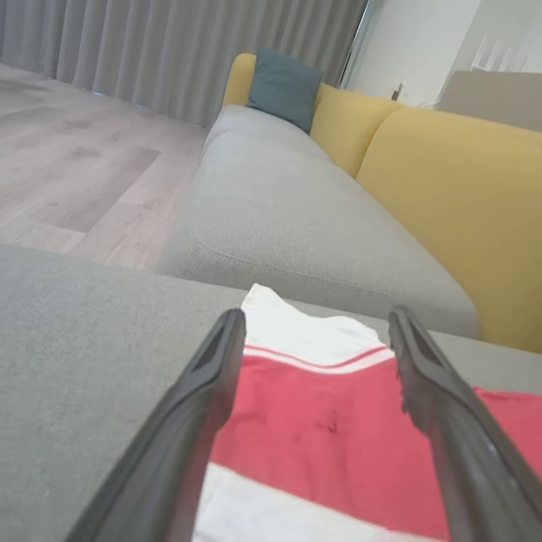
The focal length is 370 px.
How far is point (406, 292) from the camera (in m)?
0.612
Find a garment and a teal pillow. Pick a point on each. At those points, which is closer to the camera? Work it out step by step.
Garment: pixel (319, 471), depth ≈ 19.6 cm
Teal pillow: pixel (286, 81), depth ≈ 242.4 cm
Compare the depths: 19.6 < 242.4
Closer: garment
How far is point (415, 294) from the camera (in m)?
0.620
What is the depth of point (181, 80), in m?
3.113
